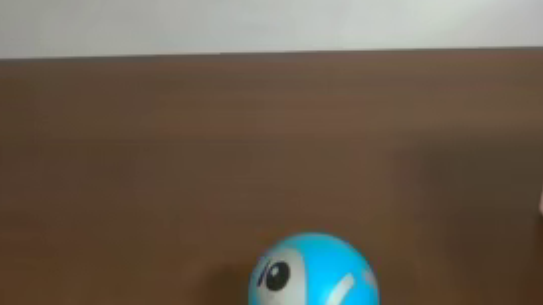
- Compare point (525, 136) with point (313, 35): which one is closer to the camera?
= point (525, 136)
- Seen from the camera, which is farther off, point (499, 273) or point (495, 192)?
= point (495, 192)
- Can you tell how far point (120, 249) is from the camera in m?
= 0.389
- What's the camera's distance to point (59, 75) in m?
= 0.602
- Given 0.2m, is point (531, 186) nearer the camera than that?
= nope
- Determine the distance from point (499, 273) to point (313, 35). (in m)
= 0.328
